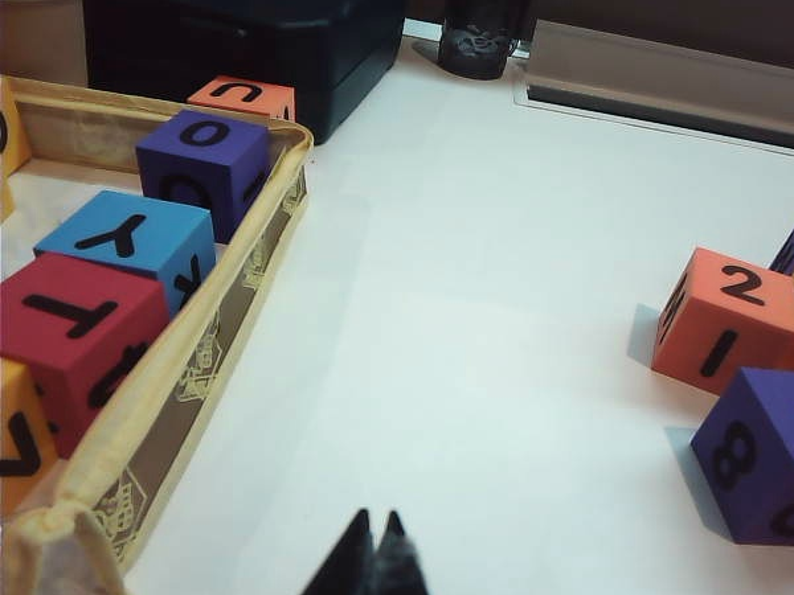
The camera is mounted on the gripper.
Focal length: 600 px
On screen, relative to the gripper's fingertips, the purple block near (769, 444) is higher.
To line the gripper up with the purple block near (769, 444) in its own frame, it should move 0.133 m right and 0.079 m down.
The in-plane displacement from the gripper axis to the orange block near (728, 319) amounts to 0.144 m right and 0.067 m down.
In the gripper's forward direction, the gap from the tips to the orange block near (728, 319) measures 0.177 m.
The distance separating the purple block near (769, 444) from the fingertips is 0.187 m.
